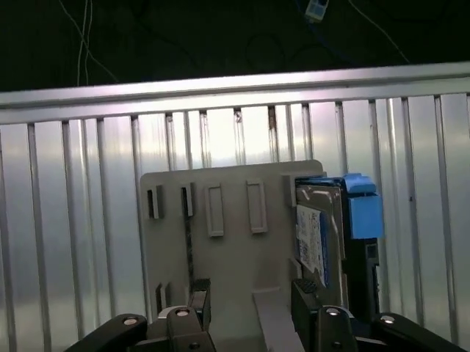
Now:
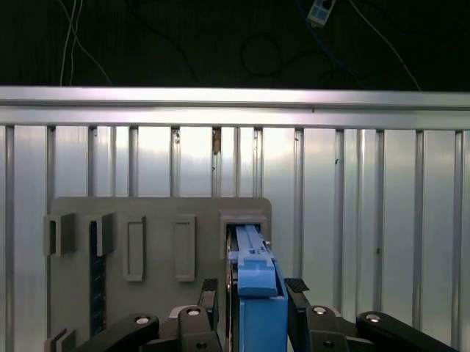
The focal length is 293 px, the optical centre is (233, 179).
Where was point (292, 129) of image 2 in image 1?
[333, 103]
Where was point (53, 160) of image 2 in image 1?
[138, 144]
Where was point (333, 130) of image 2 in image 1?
[366, 100]
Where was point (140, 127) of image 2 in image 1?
[208, 111]
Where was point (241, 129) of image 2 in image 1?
[291, 106]
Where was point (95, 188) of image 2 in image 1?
[175, 164]
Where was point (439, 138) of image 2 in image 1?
[454, 101]
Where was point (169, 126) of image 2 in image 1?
[232, 108]
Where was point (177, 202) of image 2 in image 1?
[246, 168]
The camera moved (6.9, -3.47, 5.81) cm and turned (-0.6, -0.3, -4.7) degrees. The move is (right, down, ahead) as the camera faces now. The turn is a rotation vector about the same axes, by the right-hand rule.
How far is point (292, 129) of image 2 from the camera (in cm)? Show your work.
Match in image 1: (333, 103)
Lens distortion: small
Without the rotation = (333, 103) rotated by (0.6, 0.3, 4.7) degrees = (341, 108)
Parallax in x = 341 - 292 = 49 px
Pixels from centre = 341 - 233 = 108 px
Depth = (focal length × move right - pixels from centre × move ahead) / parallax = (293 × 6.9 - 108 × 5.81) / 49 = (2021.7 - 627.48) / 49 = 1394.22 / 49 = 28.5 cm
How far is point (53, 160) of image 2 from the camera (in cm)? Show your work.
Match in image 1: (138, 144)
Lens distortion: small
Without the rotation = (138, 144) rotated by (0.6, 0.3, 4.7) degrees = (143, 133)
Parallax in x = 143 - 53 = 90 px
Pixels from centre = 143 - 233 = -90 px
Depth = (focal length × move right - pixels from centre × move ahead) / parallax = (293 × 6.9 - (-90) × 5.81) / 90 = (2021.7 - (-522.9)) / 90 = 2544.6 / 90 = 28.3 cm
